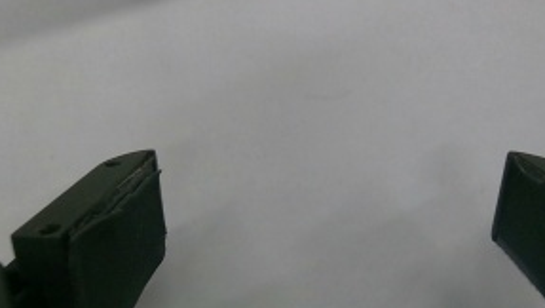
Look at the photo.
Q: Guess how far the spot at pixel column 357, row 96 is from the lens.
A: 143 mm
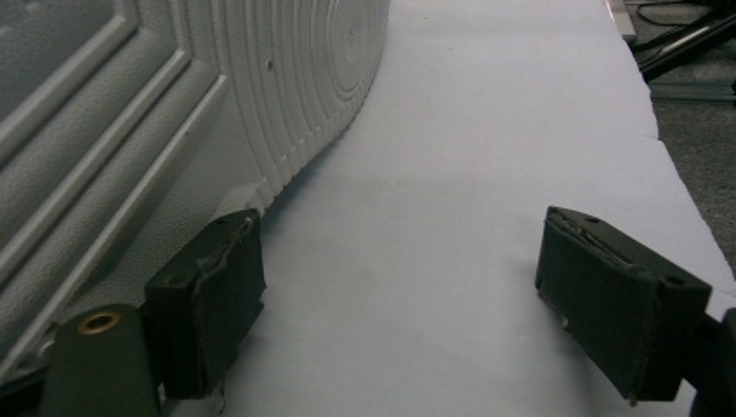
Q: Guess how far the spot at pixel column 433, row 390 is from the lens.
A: 91 mm
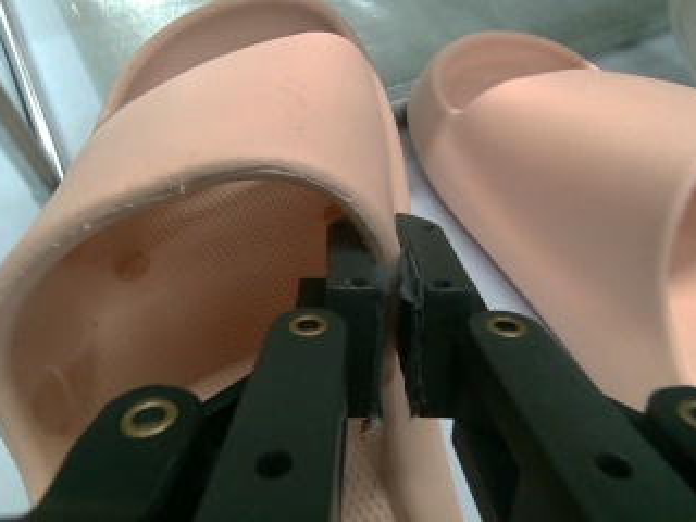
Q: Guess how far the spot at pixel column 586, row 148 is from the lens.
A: 150 mm
